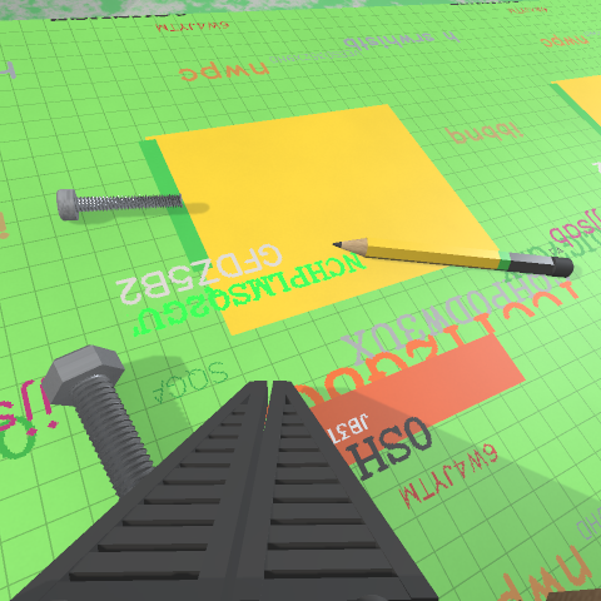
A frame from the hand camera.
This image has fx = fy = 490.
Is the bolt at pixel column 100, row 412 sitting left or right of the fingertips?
left
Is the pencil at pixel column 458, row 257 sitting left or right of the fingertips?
right
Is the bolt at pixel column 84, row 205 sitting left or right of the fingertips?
left
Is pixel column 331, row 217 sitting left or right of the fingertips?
right
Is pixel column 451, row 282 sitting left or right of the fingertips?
right
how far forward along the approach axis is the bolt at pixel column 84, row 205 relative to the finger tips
around 42 mm
